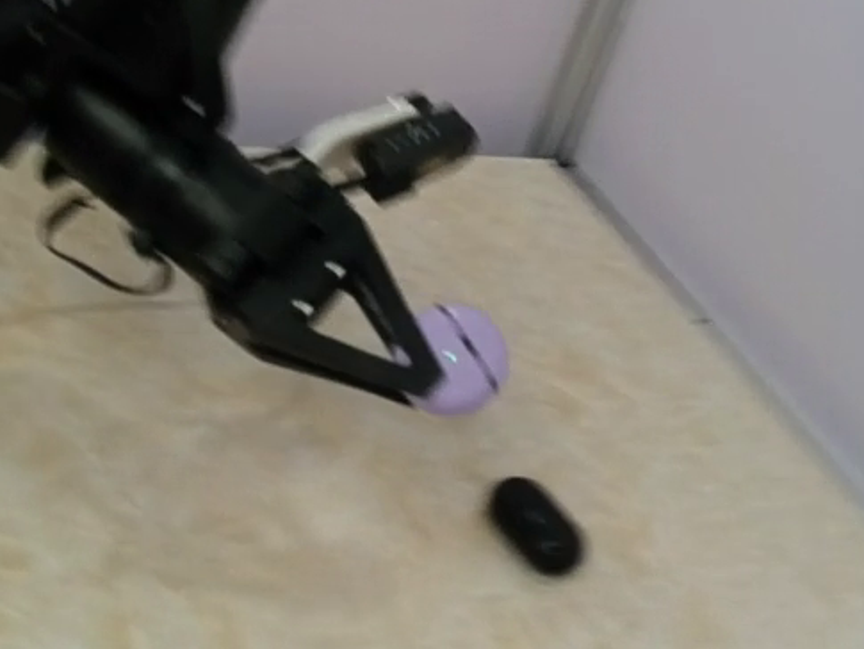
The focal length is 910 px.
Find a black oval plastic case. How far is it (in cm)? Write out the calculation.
Pixel: (524, 514)
Edges: (498, 485), (574, 568)
Span in pixels = sqrt((574 - 498)^2 + (568 - 485)^2) = 113 px
True span: about 6.4 cm
Distance = focal length * true span / span in pixels = 910 * 6.4 / 113 = 51.5 cm
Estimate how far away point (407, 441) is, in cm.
55.6
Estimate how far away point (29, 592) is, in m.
0.396
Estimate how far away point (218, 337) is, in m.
0.578
